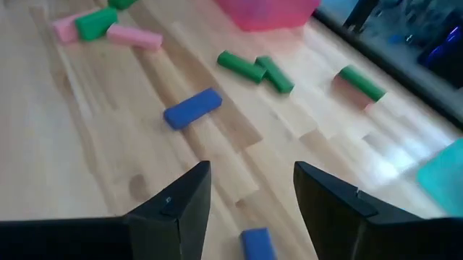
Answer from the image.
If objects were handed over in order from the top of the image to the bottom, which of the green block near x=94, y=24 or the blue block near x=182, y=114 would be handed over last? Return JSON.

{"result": "the blue block"}

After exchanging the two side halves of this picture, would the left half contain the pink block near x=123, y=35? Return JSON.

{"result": "no"}

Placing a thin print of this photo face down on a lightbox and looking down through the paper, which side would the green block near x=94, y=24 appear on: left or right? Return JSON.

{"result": "right"}

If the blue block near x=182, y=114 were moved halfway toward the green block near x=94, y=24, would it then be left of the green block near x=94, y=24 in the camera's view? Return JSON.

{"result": "no"}

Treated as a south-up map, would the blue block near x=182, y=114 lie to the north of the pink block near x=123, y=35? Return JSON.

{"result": "yes"}

